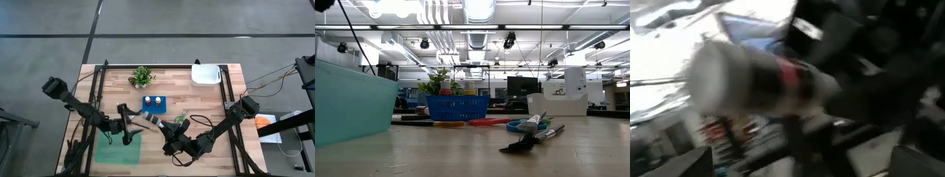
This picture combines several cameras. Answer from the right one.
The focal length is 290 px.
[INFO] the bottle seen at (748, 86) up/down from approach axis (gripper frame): 0.02 metres up.
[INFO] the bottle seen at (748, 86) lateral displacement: 0.02 metres to the left.
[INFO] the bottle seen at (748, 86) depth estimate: 0.12 metres.
